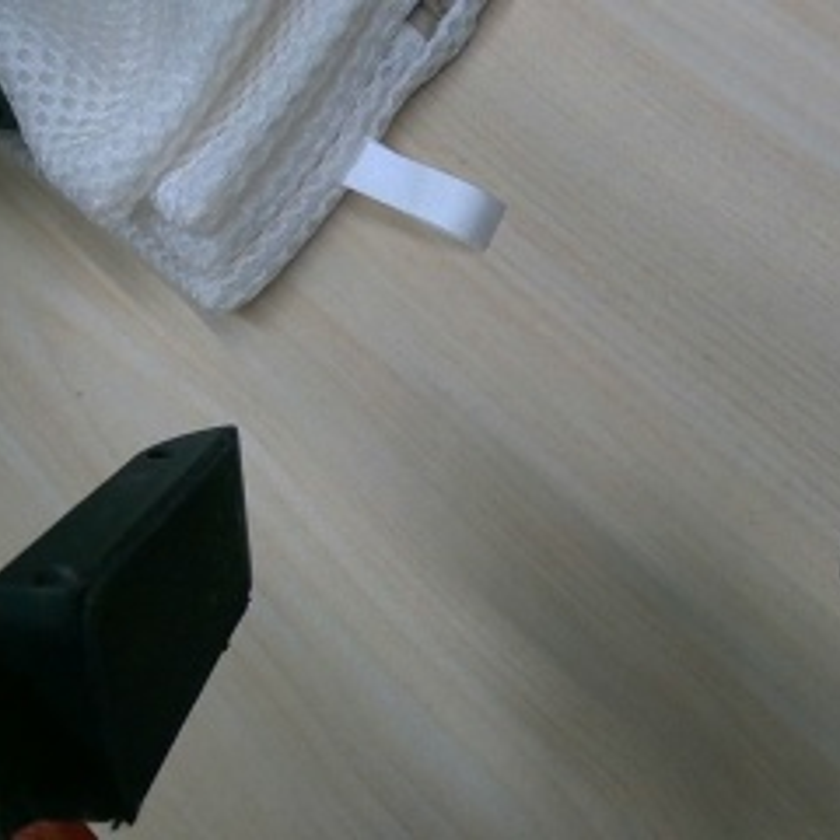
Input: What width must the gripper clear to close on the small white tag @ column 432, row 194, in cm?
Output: 1.1
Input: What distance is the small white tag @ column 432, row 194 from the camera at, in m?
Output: 0.151
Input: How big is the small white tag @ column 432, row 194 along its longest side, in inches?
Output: 1.2
